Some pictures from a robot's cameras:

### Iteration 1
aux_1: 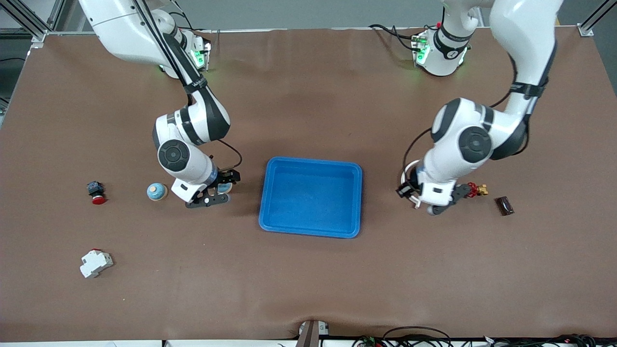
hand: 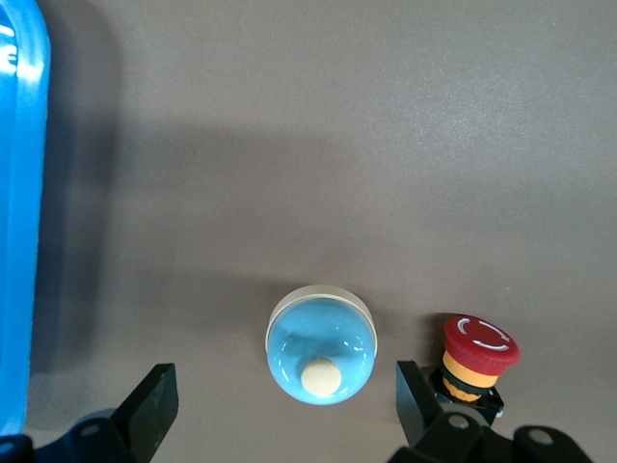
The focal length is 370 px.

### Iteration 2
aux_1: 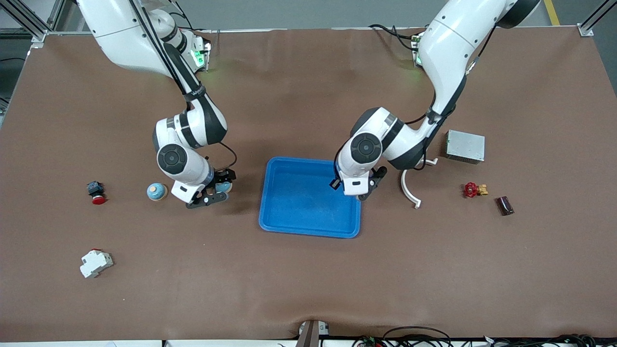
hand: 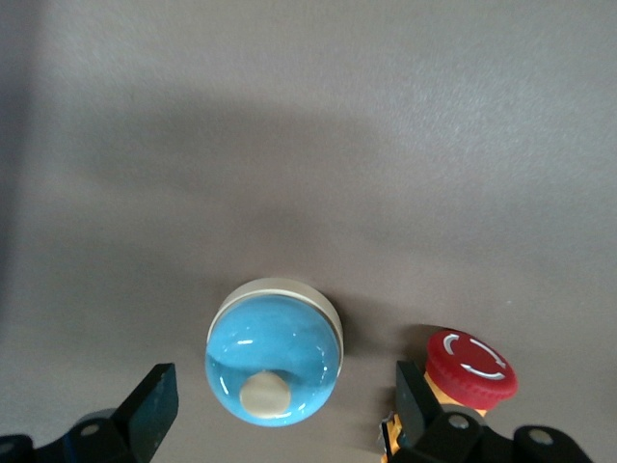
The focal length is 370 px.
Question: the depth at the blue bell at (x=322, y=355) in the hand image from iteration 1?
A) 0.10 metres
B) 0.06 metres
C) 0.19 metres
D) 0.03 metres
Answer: C) 0.19 metres

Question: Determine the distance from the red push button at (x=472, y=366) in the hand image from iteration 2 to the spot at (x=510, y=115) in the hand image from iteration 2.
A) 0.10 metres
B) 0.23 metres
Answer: A) 0.10 metres

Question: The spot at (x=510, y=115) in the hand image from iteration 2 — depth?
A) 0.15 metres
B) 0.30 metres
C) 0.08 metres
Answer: A) 0.15 metres

